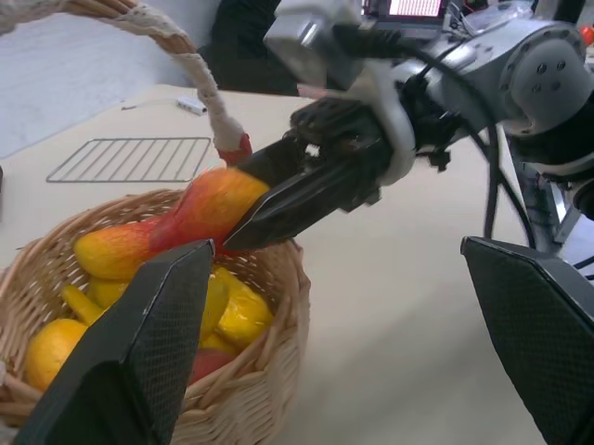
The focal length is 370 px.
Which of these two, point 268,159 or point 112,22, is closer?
point 112,22

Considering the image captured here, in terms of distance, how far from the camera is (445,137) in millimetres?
215

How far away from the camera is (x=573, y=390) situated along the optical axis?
63 millimetres

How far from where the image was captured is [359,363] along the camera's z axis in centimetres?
29.3

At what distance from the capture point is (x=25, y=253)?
0.245m

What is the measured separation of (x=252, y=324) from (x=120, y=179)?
1.266ft

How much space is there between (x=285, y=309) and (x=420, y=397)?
14.7 centimetres

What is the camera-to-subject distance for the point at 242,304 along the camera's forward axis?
0.278 m

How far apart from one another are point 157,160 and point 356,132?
1.595ft

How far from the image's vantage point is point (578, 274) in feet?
0.227

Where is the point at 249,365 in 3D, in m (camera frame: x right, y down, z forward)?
(-0.024, 0.070, 0.184)

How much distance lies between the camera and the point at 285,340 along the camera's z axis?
0.191 meters

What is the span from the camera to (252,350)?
182 millimetres

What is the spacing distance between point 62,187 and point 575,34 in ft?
1.956

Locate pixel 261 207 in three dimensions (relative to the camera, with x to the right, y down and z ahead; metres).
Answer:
(-0.016, -0.008, 0.166)

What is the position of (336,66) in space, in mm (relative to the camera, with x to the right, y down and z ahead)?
(18, -73, 169)

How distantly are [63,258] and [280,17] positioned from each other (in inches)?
9.19

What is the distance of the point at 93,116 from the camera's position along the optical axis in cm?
73.6

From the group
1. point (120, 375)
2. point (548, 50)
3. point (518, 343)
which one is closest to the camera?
point (120, 375)

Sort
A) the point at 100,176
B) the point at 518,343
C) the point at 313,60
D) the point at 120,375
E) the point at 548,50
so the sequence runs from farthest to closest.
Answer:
the point at 100,176, the point at 548,50, the point at 313,60, the point at 518,343, the point at 120,375

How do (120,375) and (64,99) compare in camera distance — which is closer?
(120,375)

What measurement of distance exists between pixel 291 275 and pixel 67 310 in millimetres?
177
